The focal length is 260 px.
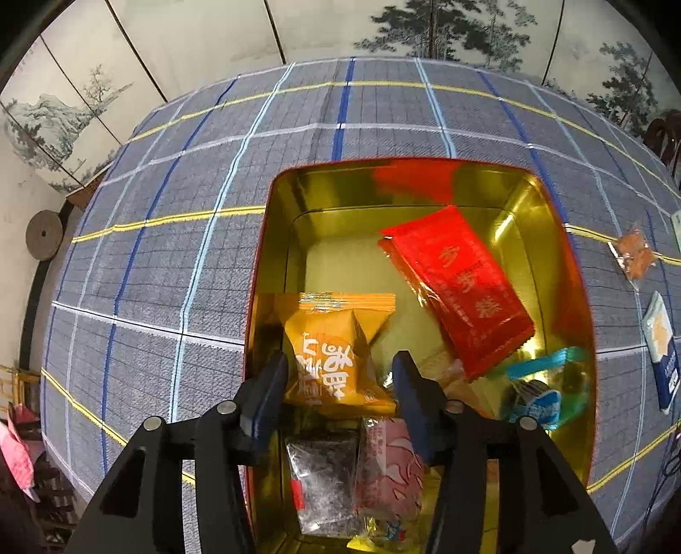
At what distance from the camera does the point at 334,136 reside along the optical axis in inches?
8.75

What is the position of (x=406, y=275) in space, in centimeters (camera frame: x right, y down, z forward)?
(4.3, -0.9, 16.3)

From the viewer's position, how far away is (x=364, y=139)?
0.22 m

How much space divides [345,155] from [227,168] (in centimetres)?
12.0

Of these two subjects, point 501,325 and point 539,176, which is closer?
point 501,325

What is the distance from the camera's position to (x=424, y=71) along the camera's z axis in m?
0.27

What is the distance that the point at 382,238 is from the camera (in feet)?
0.57

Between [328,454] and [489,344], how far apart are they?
102mm

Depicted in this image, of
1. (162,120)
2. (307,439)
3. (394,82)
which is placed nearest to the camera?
(307,439)

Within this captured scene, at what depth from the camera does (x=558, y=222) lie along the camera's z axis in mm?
112

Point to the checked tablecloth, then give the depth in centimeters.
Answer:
(170, 222), 21.4 centimeters

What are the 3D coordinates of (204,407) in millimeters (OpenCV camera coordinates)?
(-93, 80, 150)

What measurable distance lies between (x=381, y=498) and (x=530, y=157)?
30.6cm

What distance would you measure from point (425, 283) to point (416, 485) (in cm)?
10.6

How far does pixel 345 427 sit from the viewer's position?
0.404 feet

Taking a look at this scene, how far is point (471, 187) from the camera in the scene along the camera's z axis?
15.4 cm

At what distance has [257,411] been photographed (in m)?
0.07

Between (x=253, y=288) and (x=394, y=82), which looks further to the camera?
(x=394, y=82)
